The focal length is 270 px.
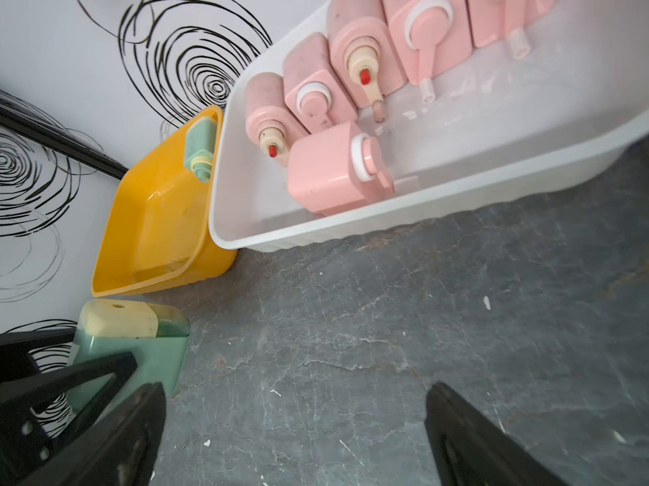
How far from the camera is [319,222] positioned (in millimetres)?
216

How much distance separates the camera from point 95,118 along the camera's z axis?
0.59m

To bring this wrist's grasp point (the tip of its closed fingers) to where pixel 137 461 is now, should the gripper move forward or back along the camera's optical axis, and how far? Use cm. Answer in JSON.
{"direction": "back", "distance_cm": 1.9}

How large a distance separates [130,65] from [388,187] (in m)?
0.57

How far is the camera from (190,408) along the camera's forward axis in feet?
1.10

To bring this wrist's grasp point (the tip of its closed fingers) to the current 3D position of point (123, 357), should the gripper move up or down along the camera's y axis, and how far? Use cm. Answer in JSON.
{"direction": "down", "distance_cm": 2.9}

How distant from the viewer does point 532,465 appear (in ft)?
0.22

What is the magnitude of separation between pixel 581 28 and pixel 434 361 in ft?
0.83

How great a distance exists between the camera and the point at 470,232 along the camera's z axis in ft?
0.75

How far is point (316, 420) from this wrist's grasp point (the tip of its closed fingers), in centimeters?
18.2

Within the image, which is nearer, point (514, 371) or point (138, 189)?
point (514, 371)

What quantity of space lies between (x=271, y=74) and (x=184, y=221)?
0.29 meters

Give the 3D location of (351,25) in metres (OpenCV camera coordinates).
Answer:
(0.021, -0.174, 0.236)

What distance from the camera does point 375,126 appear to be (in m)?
0.30

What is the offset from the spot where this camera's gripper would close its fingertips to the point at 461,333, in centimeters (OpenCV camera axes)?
(10.9, 1.1, 11.7)

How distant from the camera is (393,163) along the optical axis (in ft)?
0.91

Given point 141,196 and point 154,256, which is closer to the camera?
point 154,256

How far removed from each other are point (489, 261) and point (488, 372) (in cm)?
7.2

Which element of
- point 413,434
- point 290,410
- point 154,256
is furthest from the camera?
point 154,256

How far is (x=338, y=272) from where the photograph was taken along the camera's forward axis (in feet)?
0.92

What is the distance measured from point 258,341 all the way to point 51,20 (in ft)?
2.02

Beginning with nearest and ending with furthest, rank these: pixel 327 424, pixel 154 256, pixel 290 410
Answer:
pixel 327 424 → pixel 290 410 → pixel 154 256

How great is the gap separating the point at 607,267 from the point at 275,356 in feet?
0.87

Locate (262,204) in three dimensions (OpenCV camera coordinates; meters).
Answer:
(-0.085, -0.048, 0.356)

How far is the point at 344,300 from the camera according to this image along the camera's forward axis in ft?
0.88

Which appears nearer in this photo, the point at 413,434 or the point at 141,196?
the point at 413,434

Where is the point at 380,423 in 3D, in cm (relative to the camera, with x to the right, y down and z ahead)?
(4.2, 13.3, 22.1)
